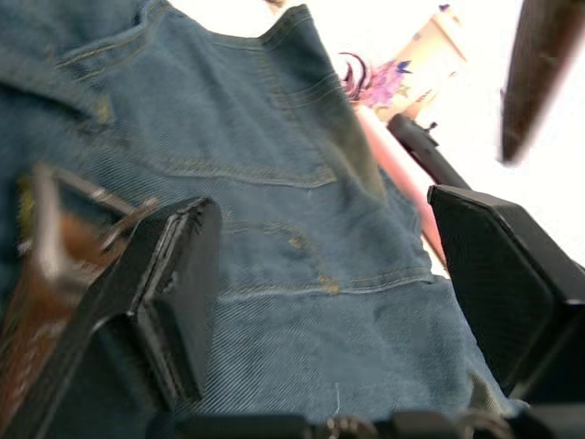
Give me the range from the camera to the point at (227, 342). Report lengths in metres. It's roughly 0.123 metres from the lens.
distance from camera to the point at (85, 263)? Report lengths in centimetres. 8.7 centimetres from the camera.
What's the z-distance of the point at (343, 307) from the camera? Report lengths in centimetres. That's 19.5 centimetres.
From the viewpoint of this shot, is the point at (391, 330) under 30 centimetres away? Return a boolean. true
